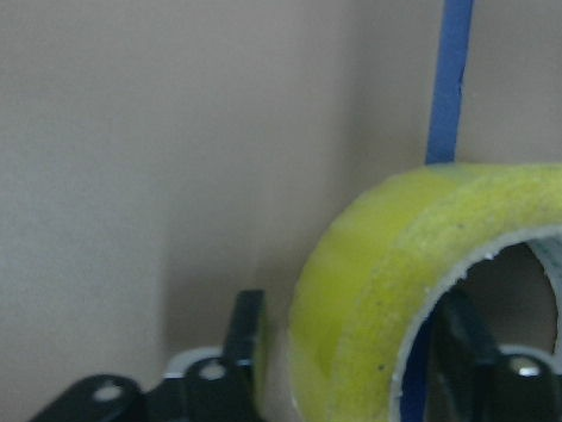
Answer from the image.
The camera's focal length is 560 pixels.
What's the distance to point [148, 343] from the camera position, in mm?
Around 167 millimeters
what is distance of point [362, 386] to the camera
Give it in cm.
Around 12.5 centimeters
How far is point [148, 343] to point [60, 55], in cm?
Around 8.5 centimeters
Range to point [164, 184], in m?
Around 0.163 meters
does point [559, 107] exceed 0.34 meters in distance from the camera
No
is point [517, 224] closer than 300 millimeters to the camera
Yes
